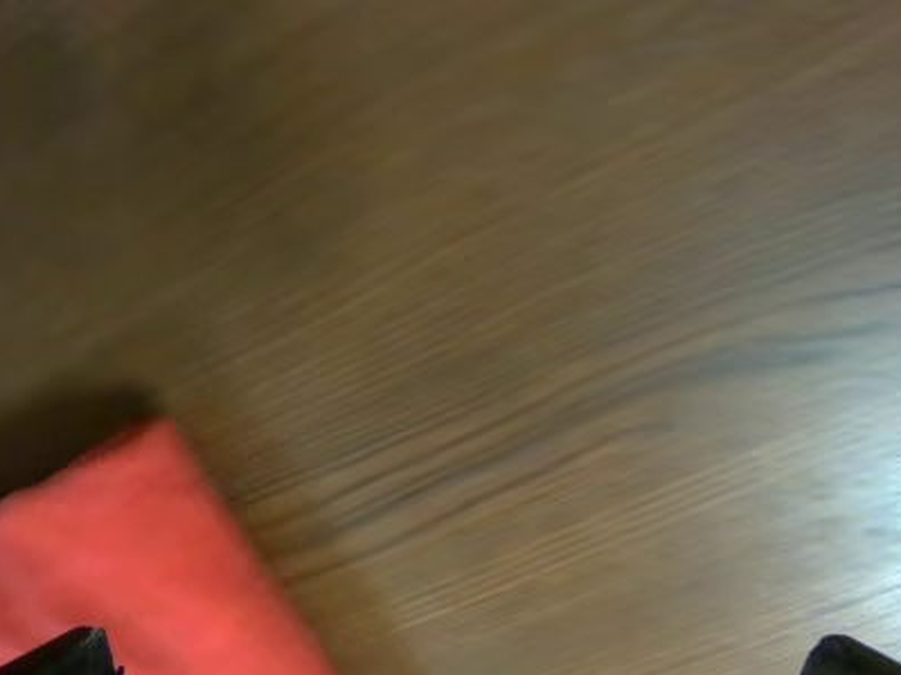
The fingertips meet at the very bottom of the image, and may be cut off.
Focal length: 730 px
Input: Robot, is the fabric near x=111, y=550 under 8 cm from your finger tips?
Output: no
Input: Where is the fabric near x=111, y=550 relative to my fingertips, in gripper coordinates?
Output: 10.9 cm left / 6.5 cm down / 11.5 cm forward
